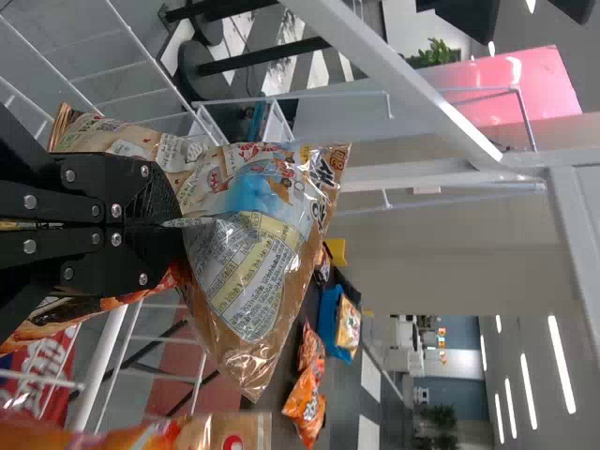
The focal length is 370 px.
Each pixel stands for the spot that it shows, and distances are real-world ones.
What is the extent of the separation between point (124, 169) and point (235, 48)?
2670 mm

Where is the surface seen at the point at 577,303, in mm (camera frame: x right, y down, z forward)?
(158, 47, 212)

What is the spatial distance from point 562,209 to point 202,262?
0.741ft

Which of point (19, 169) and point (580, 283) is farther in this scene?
point (580, 283)

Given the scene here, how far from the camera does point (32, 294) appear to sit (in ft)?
0.354

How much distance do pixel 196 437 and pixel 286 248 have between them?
0.401 feet

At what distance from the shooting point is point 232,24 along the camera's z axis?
248.0 cm

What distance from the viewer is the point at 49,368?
0.882 ft

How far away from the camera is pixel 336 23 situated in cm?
19.8

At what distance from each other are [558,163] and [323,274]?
1.183 meters

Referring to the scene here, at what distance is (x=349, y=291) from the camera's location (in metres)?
1.548

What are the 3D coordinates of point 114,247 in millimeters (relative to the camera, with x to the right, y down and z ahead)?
(-69, 9, 134)

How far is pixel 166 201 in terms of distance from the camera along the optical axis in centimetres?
16.3

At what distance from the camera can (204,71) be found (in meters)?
2.012

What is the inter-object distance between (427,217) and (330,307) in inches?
22.53

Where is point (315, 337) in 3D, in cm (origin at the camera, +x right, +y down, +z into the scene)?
(3.8, 39.0, 125.8)

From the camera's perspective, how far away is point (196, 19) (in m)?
2.014

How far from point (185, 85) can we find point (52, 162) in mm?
2055

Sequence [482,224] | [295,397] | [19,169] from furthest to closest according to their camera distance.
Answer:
[482,224] > [295,397] > [19,169]

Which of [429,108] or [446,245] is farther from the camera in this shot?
[446,245]

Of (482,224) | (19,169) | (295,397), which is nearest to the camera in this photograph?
(19,169)

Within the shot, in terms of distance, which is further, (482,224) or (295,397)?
(482,224)

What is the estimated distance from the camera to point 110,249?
132mm
